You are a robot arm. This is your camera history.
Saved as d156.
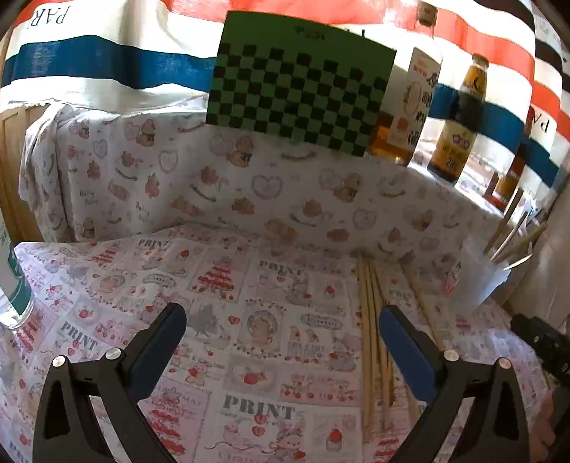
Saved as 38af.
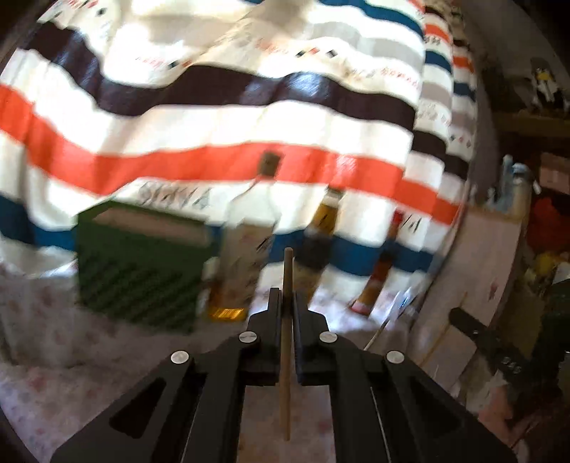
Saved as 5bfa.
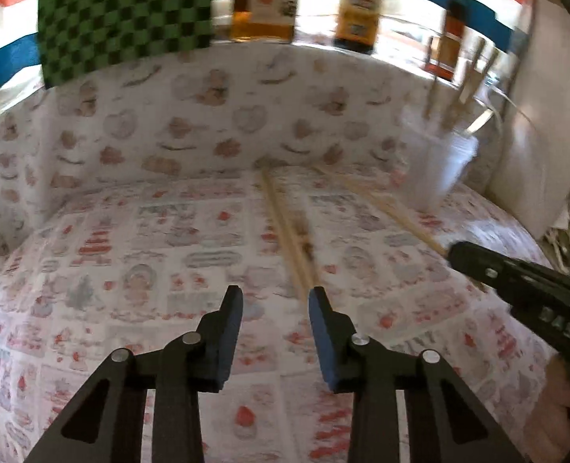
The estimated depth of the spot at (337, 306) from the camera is 162 millimetres.
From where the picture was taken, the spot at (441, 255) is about 207 millimetres away.
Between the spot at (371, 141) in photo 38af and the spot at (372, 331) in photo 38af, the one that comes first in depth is the spot at (371, 141) in photo 38af.
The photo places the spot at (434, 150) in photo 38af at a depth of 376 millimetres.
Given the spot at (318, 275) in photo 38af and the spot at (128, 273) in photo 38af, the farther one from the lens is the spot at (318, 275) in photo 38af.
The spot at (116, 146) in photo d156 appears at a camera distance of 238 millimetres.
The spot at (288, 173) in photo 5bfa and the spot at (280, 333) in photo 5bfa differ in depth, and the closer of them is the spot at (280, 333) in photo 5bfa.
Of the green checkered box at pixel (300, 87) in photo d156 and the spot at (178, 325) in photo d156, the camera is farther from the green checkered box at pixel (300, 87) in photo d156.
